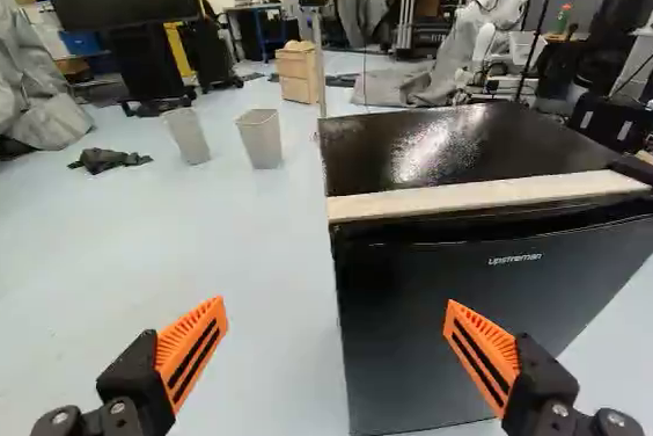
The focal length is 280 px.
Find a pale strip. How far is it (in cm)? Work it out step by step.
Position in the image: (484, 197)
Endpoints: (326, 210), (639, 180)
Size in the image = √((639 - 326)² + (210 - 180)²) = 314 px
Physical size ≈ 42.5 cm
Distance from the camera = focal length · physical size / size in the image = 280 · 42.5 / 314 = 37.9 cm
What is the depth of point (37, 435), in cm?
9.0
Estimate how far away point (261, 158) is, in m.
2.115
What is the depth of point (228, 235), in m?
1.579
